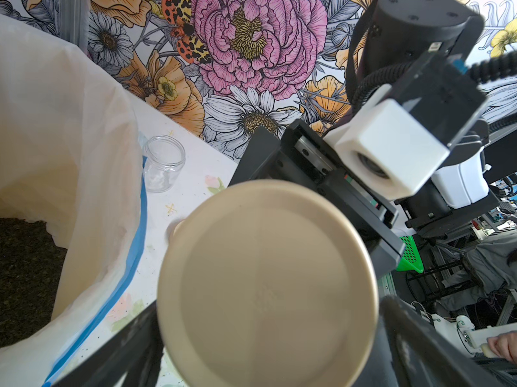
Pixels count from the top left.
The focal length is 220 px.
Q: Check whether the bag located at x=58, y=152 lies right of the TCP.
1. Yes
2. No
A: 2
